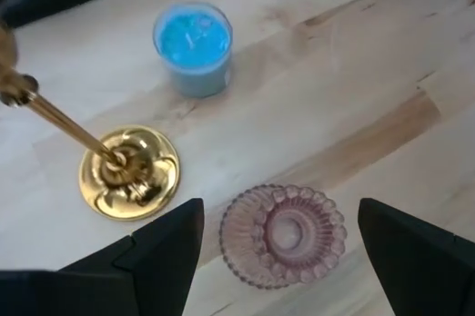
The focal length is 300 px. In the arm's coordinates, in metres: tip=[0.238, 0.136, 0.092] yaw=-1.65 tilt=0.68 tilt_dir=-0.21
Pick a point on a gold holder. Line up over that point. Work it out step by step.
Gold holder: at (130, 164)
Spot straight below the gripper: (258, 236)
Gap right in the picture ≈ -0.085 m
Gap up in the picture ≈ 0.043 m
Picture right, in the arm's axes = (cos(yaw), sin(yaw)) = (cos(-1.65), sin(-1.65)) = (-0.079, -0.997)
Picture up, in the arm's axes = (-sin(yaw), cos(yaw)) = (0.997, -0.079)
Move = gap right × picture right + gap up × picture up = -0.085 × (-0.079, -0.997) + 0.043 × (0.997, -0.079) = (0.050, 0.081) m
New position = tip + move = (0.238, 0.136) + (0.050, 0.081) = (0.288, 0.217) m
Length of the move = √(0.050² + 0.081²) = 0.095 m
Lined up before moving (within 0.02 m)? 0.095 ≥ 0.02, so no
